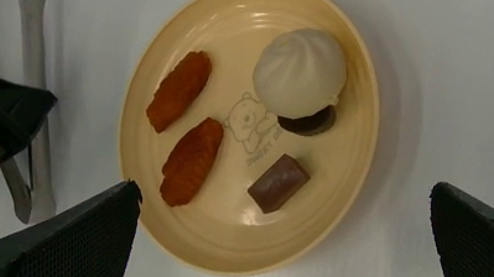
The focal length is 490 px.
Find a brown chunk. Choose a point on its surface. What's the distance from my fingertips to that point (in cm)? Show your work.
Where the fingertips would meet: pixel (281, 187), depth ~ 14.9 cm
Brown chunk: pixel (276, 182), depth ~ 30.2 cm
Ahead = object depth - fingertip depth = 30.2 - 14.9 = 15.3 cm
Right of the fingertips ~ -0.7 cm
Down from the fingertips ~ 1.8 cm
Total distance = sqrt(ahead**2 + right**2 + down**2) = sqrt(15.3**2 + (-0.7)**2 + 1.8**2) = 15.4 cm
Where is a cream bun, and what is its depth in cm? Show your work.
Location: (300, 72)
Edges: (254, 87), (345, 61)
Size in pixels = sqrt((345 - 254)**2 + (87 - 61)**2) = 95 px
Real size ~ 5.6 cm
Distance from the camera = focal length * real size / size in pixels = 490 * 5.6 / 95 = 28.9 cm
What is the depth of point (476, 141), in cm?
27.6
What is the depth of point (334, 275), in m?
0.297
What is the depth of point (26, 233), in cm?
10.1
